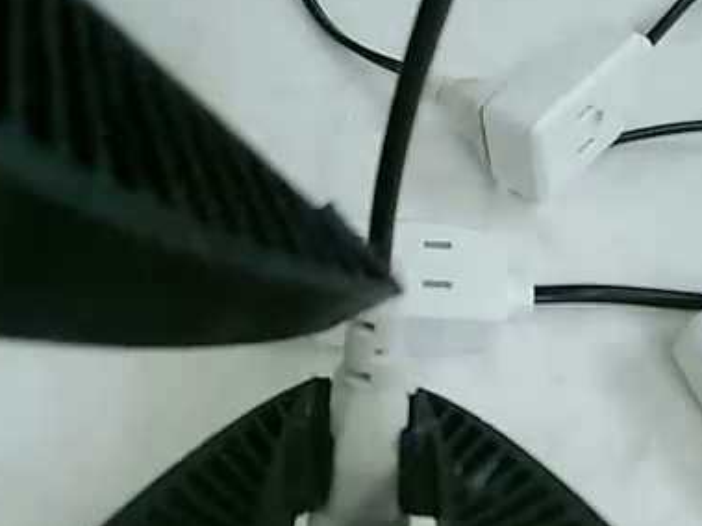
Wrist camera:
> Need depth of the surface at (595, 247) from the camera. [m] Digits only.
0.223
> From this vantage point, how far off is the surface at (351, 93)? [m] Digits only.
0.260
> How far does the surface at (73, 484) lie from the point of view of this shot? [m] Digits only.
0.196
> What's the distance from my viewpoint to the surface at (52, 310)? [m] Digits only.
0.068
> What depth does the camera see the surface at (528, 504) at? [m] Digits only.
0.102
